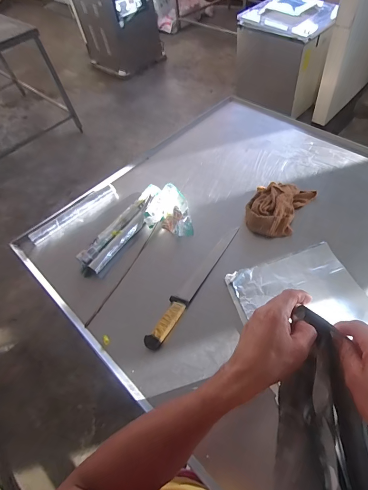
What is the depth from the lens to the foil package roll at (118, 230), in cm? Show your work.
Edges: (82, 266), (160, 190)
Real span parallel to the image plane ≈ 33.7 cm
Span in the image = √((160 - 82)² + (266 - 190)²) = 109 px
Focal length ≈ 290 px
Distance from the camera = focal length × real span / span in the image = 290 × 33.7 / 109 = 89.7 cm
